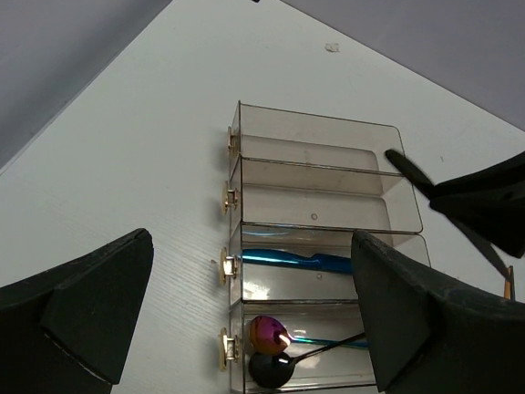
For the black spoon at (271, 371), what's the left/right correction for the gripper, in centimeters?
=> 1.3cm right
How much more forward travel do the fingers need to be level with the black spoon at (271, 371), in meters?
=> 0.007m
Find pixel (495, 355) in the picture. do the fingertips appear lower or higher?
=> higher
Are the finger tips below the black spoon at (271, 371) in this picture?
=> no
